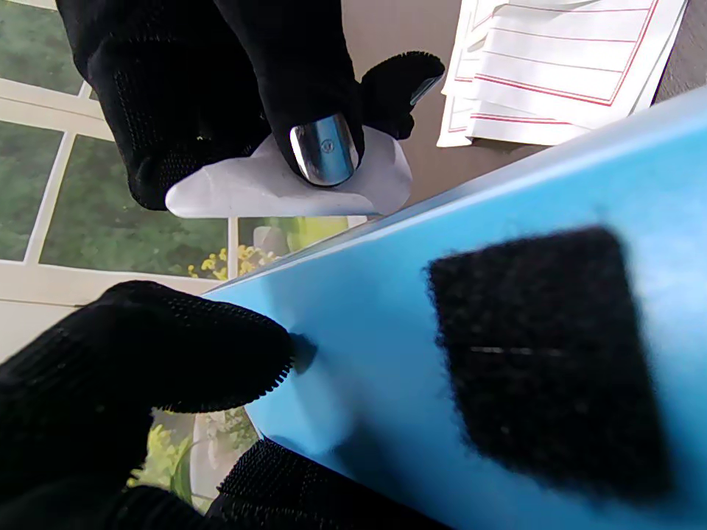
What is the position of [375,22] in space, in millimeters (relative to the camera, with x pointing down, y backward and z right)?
(-380, -648, 34)

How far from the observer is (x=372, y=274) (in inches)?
2.87

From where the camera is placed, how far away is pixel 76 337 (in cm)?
5.9

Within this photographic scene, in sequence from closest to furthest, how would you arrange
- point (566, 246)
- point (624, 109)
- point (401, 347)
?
point (566, 246) < point (401, 347) < point (624, 109)

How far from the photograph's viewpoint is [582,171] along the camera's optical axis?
1.77 inches

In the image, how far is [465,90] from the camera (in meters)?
0.392

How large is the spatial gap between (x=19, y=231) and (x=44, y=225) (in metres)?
0.024

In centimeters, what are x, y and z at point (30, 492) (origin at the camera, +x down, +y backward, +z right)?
(2.9, -4.8, -4.1)

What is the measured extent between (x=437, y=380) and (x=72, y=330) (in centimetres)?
5.8

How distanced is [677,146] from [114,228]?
21.17 inches

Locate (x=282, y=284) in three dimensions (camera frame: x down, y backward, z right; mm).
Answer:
(5, -97, -17)

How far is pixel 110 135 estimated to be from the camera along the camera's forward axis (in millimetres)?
547

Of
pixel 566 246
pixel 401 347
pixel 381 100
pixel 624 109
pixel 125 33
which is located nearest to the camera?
pixel 566 246

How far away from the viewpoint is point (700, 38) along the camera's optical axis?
20.6cm

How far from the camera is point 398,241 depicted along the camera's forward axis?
6.6cm

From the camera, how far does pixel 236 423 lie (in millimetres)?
416

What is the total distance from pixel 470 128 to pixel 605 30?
0.104 m

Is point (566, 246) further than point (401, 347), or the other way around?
point (401, 347)

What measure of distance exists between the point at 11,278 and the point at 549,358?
0.502 m

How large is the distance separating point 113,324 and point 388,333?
4.6cm

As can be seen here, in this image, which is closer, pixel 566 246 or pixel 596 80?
pixel 566 246

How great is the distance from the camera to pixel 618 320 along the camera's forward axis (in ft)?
0.149

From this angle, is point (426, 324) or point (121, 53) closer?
point (426, 324)
